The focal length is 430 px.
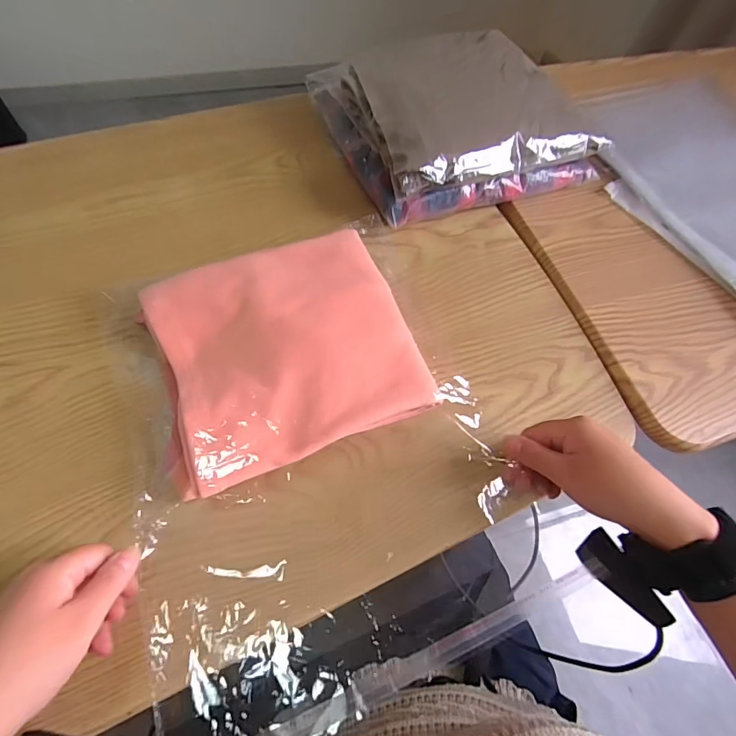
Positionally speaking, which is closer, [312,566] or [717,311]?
[312,566]

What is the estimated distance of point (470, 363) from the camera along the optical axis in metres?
0.425

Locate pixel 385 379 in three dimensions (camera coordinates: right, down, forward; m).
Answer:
(0.015, 0.010, 0.358)

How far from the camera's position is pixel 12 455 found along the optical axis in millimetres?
343

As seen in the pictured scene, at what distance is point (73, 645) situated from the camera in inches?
9.70

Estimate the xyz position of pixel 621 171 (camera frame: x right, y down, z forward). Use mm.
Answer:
(326, -253, 553)

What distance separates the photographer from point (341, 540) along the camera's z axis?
34.2 cm

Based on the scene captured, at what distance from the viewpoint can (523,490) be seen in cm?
35.7

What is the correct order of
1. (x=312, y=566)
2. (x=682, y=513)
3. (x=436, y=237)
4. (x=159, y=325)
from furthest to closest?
(x=436, y=237), (x=159, y=325), (x=312, y=566), (x=682, y=513)

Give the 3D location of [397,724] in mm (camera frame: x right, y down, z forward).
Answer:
(20, 240, 290)

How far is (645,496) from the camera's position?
29.2cm

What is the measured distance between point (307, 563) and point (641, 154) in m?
0.637

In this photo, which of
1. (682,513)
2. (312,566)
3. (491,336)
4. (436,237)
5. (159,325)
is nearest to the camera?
(682,513)

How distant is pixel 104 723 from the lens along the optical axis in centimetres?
27.6

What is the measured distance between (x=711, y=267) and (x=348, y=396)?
0.454 m

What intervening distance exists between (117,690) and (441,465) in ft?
0.916

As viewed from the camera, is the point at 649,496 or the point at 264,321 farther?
the point at 264,321

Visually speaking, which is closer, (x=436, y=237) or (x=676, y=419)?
(x=676, y=419)

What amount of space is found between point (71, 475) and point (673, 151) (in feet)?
2.546

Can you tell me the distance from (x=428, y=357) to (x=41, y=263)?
0.408 meters

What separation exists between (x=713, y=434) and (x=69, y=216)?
69.4 centimetres

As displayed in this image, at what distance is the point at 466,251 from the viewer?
489 mm

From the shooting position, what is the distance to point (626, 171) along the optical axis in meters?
0.545
